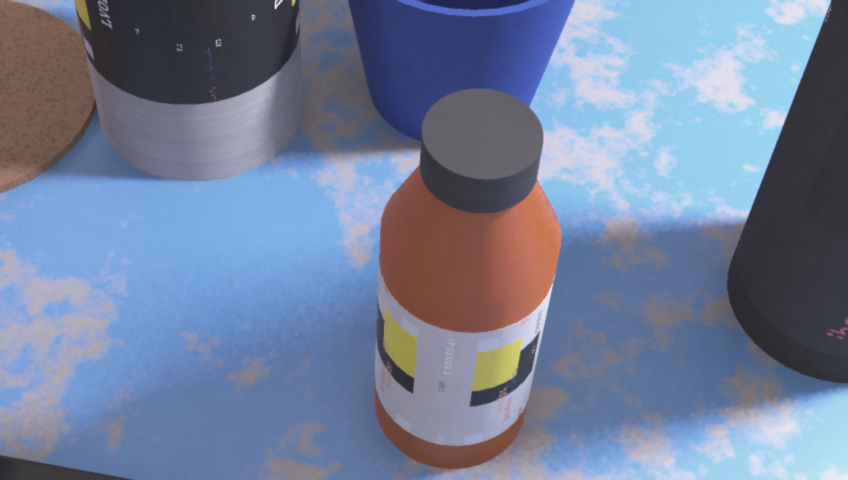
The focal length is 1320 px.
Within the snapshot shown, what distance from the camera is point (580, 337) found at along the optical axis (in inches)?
17.34

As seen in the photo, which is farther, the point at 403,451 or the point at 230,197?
the point at 230,197

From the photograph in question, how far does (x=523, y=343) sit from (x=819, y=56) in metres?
0.12

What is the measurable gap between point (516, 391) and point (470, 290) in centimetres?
6.0

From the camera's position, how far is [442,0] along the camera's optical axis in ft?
1.69

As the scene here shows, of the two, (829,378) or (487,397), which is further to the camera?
(829,378)

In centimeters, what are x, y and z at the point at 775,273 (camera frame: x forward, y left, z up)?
(41.6, -11.1, -1.1)

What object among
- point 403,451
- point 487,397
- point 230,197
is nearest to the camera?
point 487,397

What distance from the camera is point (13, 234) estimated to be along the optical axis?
456mm

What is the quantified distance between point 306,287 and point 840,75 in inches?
7.42

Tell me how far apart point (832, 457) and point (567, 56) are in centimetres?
19.1

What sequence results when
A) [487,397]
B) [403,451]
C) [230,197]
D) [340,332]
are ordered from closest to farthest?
[487,397], [403,451], [340,332], [230,197]

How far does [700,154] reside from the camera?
1.620 ft

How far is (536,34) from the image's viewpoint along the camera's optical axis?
441 millimetres

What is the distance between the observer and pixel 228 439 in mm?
411

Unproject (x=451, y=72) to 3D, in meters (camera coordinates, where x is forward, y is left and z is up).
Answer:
(0.448, -0.009, 0.057)

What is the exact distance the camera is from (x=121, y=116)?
0.46 metres

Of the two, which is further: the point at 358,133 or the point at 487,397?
the point at 358,133

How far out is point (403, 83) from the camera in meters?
0.46

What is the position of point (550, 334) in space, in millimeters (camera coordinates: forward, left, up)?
(441, -42, -32)

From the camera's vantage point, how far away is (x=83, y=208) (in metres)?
0.46

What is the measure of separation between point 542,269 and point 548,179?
14.4 centimetres

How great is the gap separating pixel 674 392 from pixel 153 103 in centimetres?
19.8
